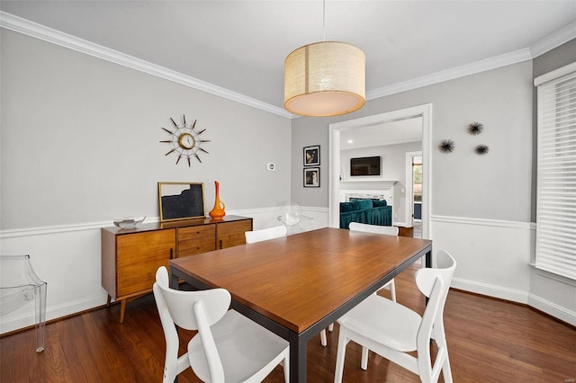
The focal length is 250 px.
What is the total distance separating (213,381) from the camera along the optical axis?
868 millimetres

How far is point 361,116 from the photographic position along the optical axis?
3711 mm

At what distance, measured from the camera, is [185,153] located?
3102 millimetres

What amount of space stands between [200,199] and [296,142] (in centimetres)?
205

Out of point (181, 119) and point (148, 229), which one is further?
point (181, 119)

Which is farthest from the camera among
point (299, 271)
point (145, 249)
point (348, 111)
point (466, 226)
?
point (466, 226)

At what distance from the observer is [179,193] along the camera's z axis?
302 cm

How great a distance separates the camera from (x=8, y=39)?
6.66 feet

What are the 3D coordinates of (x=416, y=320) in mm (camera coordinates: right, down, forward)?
(686, 691, 1361)

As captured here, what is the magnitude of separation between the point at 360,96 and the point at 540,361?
2.14 meters

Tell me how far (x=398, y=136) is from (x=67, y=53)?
646 cm

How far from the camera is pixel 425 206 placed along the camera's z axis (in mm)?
3129

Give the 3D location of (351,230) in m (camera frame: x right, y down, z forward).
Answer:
(0.62, 0.38, 2.49)

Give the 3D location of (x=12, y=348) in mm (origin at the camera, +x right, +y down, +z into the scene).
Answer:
(-1999, 1138, 1844)

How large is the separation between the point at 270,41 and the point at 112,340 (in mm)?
2811

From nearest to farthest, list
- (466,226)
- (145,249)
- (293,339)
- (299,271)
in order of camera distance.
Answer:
1. (293,339)
2. (299,271)
3. (145,249)
4. (466,226)

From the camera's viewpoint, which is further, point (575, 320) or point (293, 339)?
point (575, 320)

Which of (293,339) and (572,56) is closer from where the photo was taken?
(293,339)

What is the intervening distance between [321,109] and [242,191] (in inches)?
85.4

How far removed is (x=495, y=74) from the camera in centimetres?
268

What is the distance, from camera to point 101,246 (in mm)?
2475

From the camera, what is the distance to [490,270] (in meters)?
2.74

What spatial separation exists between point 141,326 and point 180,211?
4.08 feet
